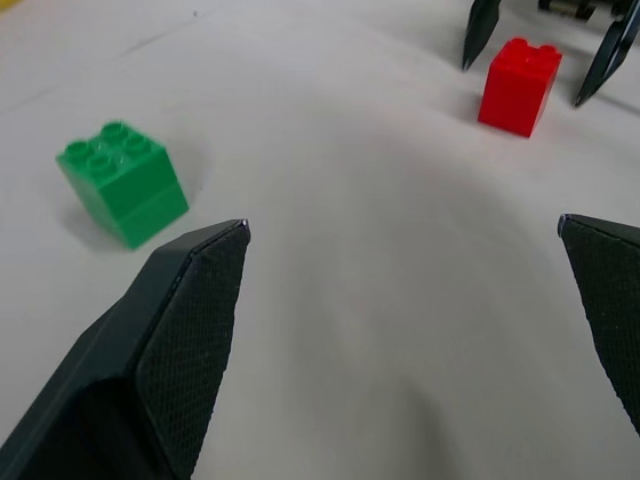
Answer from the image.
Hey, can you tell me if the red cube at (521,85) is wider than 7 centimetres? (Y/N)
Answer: N
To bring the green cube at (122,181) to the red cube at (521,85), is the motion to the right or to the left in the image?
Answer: right
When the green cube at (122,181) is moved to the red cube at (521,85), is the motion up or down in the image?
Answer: up
